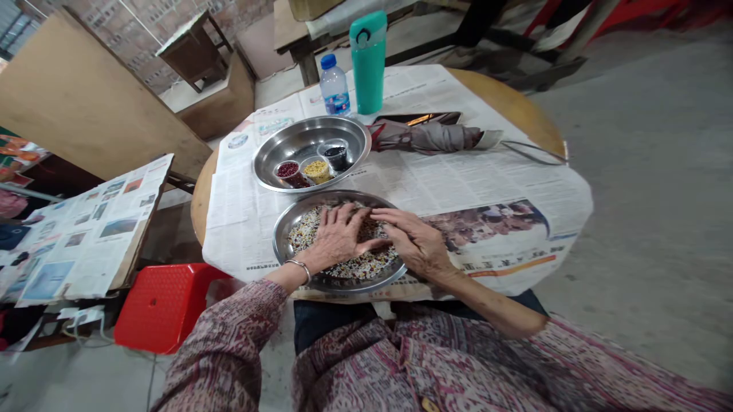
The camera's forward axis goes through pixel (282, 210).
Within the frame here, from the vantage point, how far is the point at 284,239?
0.386 metres

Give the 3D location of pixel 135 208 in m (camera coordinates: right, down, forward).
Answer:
(-0.735, -0.011, 0.913)

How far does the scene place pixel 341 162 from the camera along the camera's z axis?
1.364 ft

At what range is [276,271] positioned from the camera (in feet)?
0.987

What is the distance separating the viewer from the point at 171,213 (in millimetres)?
1646

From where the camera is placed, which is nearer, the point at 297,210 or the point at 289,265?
the point at 289,265

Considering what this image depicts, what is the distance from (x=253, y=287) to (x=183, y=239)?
1.403 m

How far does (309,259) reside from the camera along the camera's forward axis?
1.001 ft

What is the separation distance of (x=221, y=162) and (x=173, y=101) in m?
1.954

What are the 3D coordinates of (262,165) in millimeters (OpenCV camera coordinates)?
(-53, -153, 468)

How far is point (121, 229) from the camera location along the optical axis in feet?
2.847

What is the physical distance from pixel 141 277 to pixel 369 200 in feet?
2.699

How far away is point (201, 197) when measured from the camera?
0.626 m

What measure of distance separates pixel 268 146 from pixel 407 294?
48.7 centimetres

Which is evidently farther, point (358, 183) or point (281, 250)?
point (358, 183)

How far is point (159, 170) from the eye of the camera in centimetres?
100.7

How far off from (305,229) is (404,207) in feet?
0.651

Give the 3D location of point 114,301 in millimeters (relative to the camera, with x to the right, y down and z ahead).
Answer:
(-742, 532, 805)

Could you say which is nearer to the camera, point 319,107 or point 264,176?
point 264,176

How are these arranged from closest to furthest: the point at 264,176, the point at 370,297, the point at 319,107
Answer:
the point at 370,297 → the point at 264,176 → the point at 319,107

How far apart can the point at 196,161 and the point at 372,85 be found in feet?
4.570

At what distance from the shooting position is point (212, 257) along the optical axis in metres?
0.479

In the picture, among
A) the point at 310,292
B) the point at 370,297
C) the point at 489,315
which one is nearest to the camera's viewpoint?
the point at 489,315
